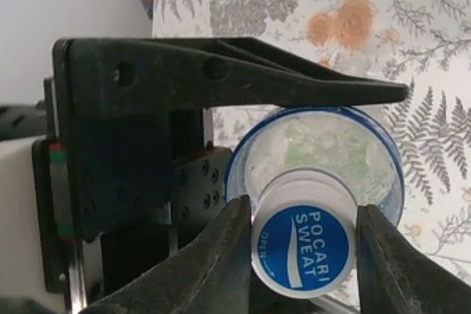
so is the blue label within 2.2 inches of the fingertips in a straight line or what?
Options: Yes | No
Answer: Yes
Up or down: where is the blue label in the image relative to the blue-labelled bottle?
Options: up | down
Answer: down
